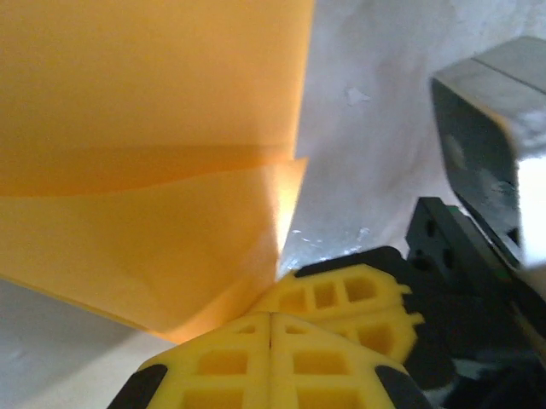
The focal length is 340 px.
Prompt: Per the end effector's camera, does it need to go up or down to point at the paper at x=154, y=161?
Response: up

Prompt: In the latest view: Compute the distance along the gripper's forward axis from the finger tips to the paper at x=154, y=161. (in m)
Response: 0.006 metres

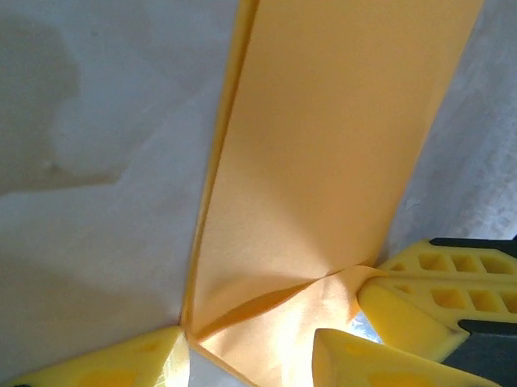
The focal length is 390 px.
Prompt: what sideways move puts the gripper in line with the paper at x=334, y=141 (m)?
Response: right: 0.022 metres

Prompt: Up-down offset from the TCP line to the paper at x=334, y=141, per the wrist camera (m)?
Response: up: 0.041 metres

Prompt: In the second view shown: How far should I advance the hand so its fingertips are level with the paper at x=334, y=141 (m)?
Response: 0.033 metres

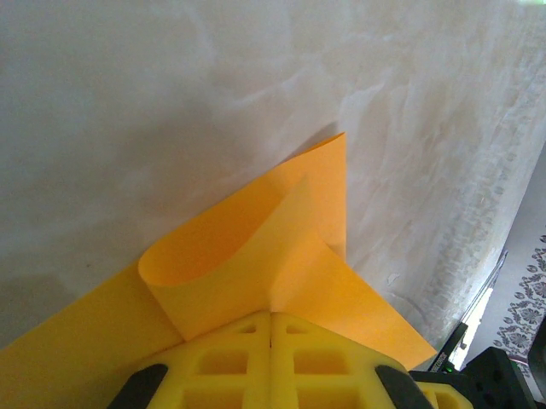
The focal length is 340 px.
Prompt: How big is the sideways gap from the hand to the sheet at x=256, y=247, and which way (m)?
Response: left: 0.003 metres

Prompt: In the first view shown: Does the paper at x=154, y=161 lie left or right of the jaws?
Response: left

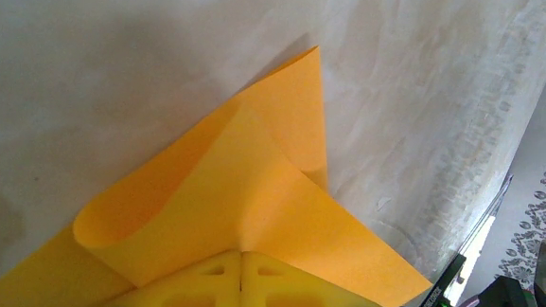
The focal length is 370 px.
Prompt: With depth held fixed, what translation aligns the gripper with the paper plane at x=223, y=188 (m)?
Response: left: 0.003 metres; up: 0.028 metres

